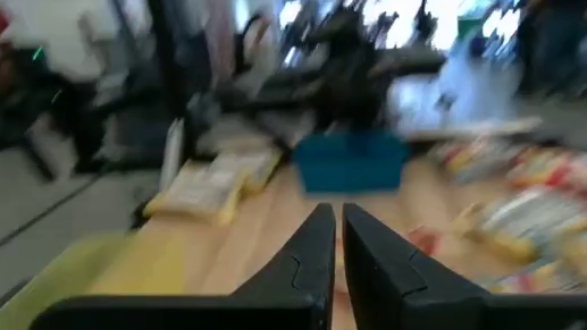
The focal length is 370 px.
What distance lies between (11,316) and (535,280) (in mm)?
497

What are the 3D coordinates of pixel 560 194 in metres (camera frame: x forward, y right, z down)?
(0.492, 0.369, 0.041)

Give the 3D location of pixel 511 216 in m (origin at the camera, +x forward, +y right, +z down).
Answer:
(0.437, 0.265, 0.062)

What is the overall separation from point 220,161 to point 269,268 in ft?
2.119

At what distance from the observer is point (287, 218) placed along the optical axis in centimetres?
56.5

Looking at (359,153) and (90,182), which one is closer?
(359,153)

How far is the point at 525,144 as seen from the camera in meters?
0.679

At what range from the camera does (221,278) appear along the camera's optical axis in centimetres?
44.8

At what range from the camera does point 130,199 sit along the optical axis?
76.5 cm

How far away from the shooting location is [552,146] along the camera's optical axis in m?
0.658

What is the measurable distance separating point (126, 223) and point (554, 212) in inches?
26.93

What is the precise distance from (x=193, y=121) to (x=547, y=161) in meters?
0.635

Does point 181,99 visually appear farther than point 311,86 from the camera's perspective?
Yes

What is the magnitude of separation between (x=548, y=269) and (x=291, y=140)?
0.503 meters

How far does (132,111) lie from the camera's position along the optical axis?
37.90 inches

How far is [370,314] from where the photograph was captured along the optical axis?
0.075 m

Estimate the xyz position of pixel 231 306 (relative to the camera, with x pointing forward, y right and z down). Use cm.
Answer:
(3.5, -0.6, 1.3)

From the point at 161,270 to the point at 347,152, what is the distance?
42.2 cm

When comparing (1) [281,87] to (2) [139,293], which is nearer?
(2) [139,293]

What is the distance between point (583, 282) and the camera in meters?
0.329

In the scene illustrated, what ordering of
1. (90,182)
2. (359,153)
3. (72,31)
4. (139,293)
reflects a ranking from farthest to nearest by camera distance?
(72,31)
(90,182)
(359,153)
(139,293)

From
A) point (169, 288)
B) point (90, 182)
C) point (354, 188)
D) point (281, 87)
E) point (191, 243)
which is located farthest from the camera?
point (281, 87)

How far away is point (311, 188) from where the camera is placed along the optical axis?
615 mm
